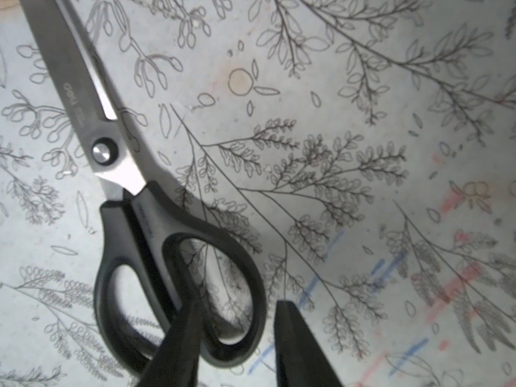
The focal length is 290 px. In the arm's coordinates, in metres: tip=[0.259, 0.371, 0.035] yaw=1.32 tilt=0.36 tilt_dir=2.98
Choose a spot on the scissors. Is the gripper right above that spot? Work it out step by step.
Scissors: pixel (146, 227)
Where the gripper would land: (240, 283)
Gap right in the picture ~ -0.035 m
Gap up in the picture ~ 0.023 m
Picture right, in the arm's axes = (cos(yaw), sin(yaw)) = (cos(1.32), sin(1.32)) = (0.248, 0.969)
Picture up, in the arm's axes = (-sin(yaw), cos(yaw)) = (-0.969, 0.248)
Move = gap right * picture right + gap up * picture up = -0.035 * (0.248, 0.969) + 0.023 * (-0.969, 0.248) = (-0.031, -0.028) m
Goal = tip + move = (0.259, 0.371) + (-0.031, -0.028) = (0.228, 0.343) m
Distance to move = sqrt((-0.031)**2 + (-0.028)**2) = 0.042 m
Lined up (within 0.02 m)? 0.042 >= 0.02, so no
